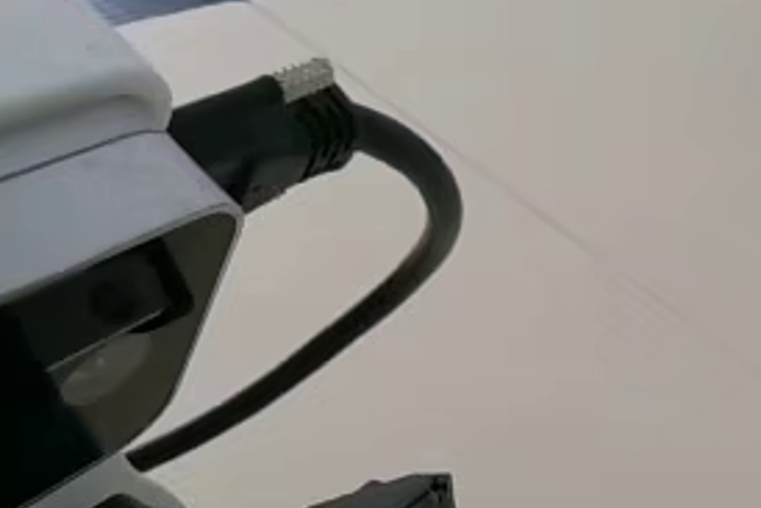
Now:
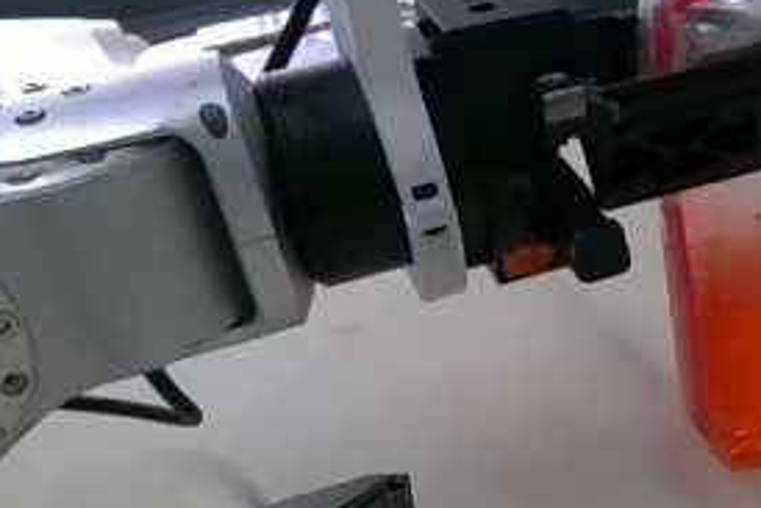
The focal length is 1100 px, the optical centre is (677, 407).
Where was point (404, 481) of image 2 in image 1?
on the gripper
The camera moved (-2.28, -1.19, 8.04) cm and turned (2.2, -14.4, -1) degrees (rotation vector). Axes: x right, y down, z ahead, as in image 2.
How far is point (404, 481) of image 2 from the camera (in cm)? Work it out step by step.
In image 1: it moves with the camera, so can't triangulate
Depth by eye ≈ 10.3 cm
